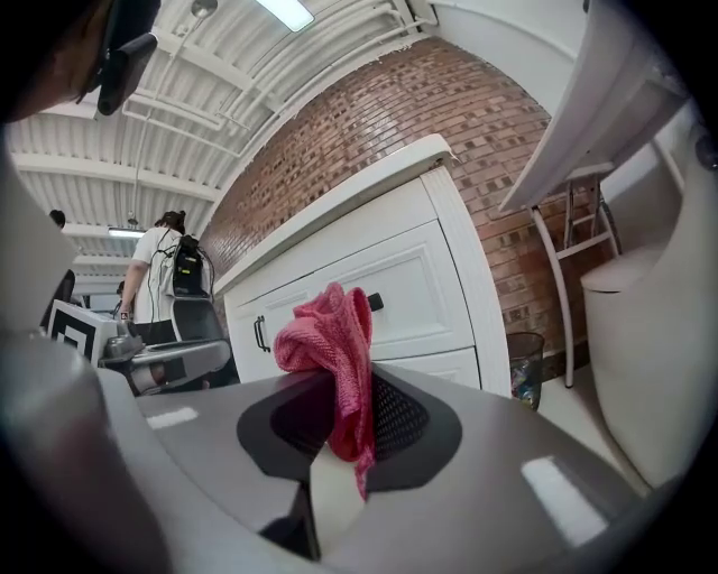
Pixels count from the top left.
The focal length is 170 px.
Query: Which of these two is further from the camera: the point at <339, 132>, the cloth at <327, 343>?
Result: the point at <339, 132>
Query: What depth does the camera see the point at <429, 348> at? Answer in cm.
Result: about 27.7 cm
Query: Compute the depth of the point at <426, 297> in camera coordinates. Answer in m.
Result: about 0.281 m
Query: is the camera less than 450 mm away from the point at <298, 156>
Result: nope
